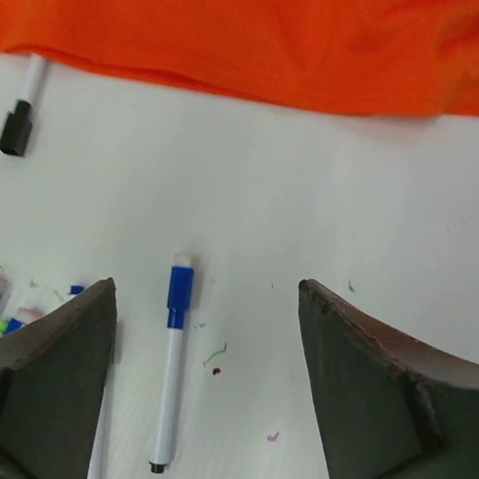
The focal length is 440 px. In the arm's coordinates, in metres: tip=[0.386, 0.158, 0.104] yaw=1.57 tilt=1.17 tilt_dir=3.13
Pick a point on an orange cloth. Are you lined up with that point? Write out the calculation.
Orange cloth: pixel (412, 56)
Spot straight below the gripper: (205, 318)
Offset right in the picture ≈ 0.121 m
Offset up in the picture ≈ 0.148 m
Picture right, in the arm's axes = (cos(yaw), sin(yaw)) = (cos(1.57), sin(1.57)) = (0.001, 1.000)
Picture up, in the arm's axes = (-sin(yaw), cos(yaw)) = (-1.000, 0.001)
Move = offset right × picture right + offset up × picture up = 0.121 × (0.001, 1.000) + 0.148 × (-1.000, 0.001) = (-0.148, 0.121) m
Goal = tip + move = (0.386, 0.158) + (-0.148, 0.121) = (0.238, 0.279) m
Length of the move = √((-0.148)² + 0.121²) = 0.191 m
Lined up (within 0.02 m)? 0.191 ≥ 0.02, so no
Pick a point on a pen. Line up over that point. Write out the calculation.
Pen: pixel (182, 270)
Spot straight below the gripper: (205, 318)
Offset right in the picture ≈ -0.012 m
Offset up in the picture ≈ 0.024 m
Picture right, in the arm's axes = (cos(yaw), sin(yaw)) = (cos(1.57), sin(1.57)) = (0.001, 1.000)
Picture up, in the arm's axes = (-sin(yaw), cos(yaw)) = (-1.000, 0.001)
Move = offset right × picture right + offset up × picture up = -0.012 × (0.001, 1.000) + 0.024 × (-1.000, 0.001) = (-0.024, -0.012) m
Goal = tip + move = (0.386, 0.158) + (-0.024, -0.012) = (0.362, 0.146) m
Length of the move = √((-0.024)² + (-0.012)²) = 0.027 m
Lined up already (within 0.02 m)? 0.027 ≥ 0.02, so no
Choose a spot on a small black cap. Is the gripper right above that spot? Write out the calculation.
Small black cap: pixel (19, 125)
Spot straight below the gripper: (205, 318)
Offset right in the picture ≈ -0.110 m
Offset up in the picture ≈ 0.111 m
Picture right, in the arm's axes = (cos(yaw), sin(yaw)) = (cos(1.57), sin(1.57)) = (0.001, 1.000)
Picture up, in the arm's axes = (-sin(yaw), cos(yaw)) = (-1.000, 0.001)
Move = offset right × picture right + offset up × picture up = -0.110 × (0.001, 1.000) + 0.111 × (-1.000, 0.001) = (-0.111, -0.110) m
Goal = tip + move = (0.386, 0.158) + (-0.111, -0.110) = (0.275, 0.048) m
Length of the move = √((-0.111)² + (-0.110)²) = 0.156 m
Lined up (within 0.02 m)? 0.156 ≥ 0.02, so no
